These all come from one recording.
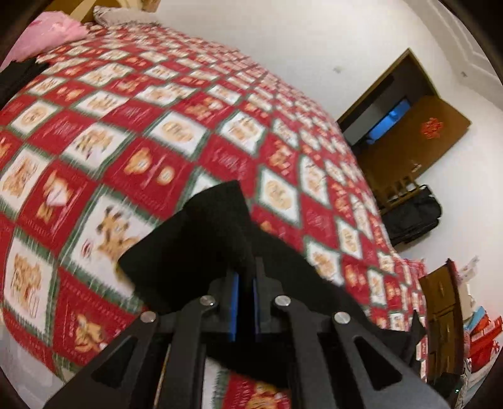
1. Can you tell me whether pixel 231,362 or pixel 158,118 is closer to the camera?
Pixel 231,362.
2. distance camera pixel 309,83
5.7 ft.
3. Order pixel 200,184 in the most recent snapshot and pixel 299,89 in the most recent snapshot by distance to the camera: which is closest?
Pixel 200,184 in the most recent snapshot.
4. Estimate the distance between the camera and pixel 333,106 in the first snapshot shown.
6.3 ft.
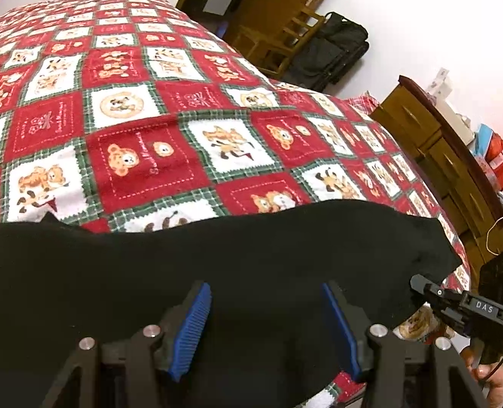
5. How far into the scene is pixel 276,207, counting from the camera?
0.7 ft.
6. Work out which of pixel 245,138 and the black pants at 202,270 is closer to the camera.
The black pants at 202,270.
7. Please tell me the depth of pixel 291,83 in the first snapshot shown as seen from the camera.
5.8 ft.
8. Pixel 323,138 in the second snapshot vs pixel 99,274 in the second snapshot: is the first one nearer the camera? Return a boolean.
False
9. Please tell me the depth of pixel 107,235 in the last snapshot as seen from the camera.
0.4 ft.
